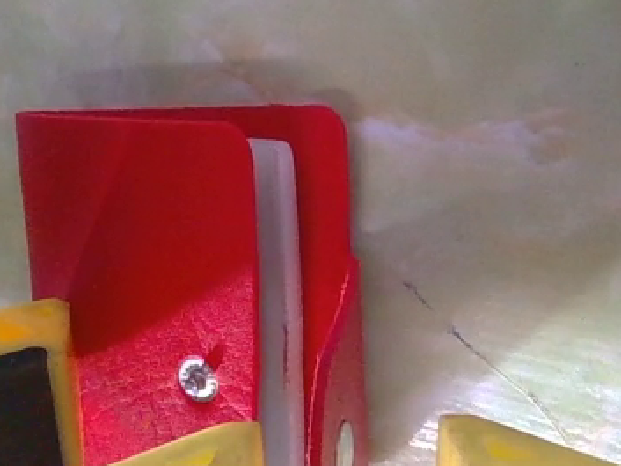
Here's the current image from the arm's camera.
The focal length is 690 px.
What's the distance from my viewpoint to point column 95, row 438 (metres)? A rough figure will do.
It's 0.16 m away.
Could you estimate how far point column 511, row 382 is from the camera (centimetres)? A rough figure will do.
13 cm.
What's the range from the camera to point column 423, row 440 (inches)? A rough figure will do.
It's roughly 6 in from the lens.
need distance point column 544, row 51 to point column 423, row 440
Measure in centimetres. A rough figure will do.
Roughly 8 cm in a straight line.
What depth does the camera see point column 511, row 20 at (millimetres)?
Approximately 118 mm.
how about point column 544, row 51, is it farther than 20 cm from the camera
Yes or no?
no
